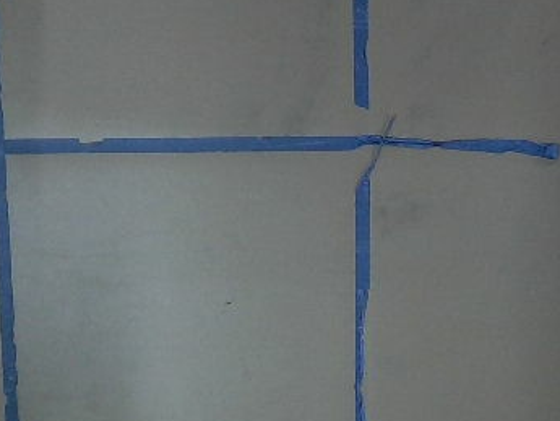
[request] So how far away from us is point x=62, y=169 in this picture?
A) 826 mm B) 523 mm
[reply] B)
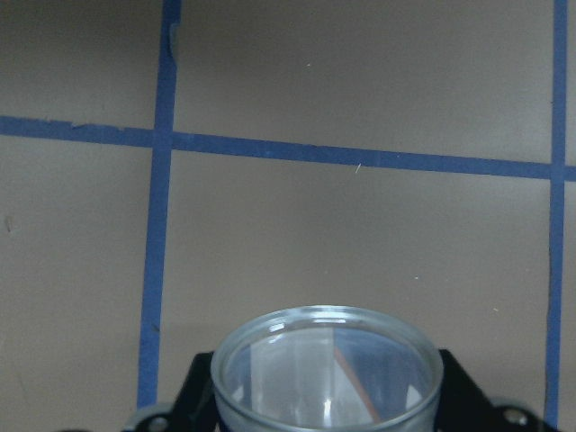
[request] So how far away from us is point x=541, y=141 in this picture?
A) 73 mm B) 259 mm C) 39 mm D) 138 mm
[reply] B)
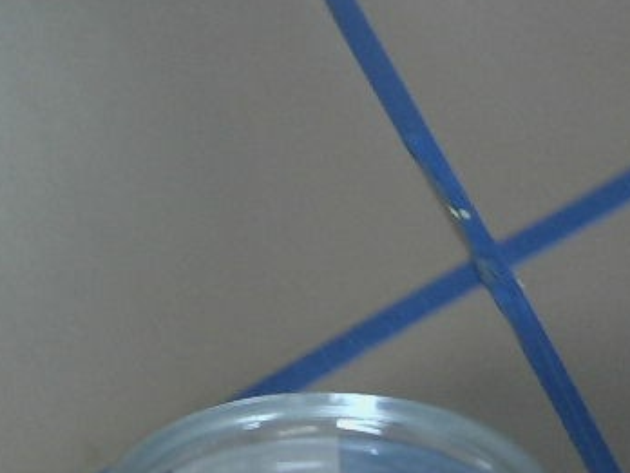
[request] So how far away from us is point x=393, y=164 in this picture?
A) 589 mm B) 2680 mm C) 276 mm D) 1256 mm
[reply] C)
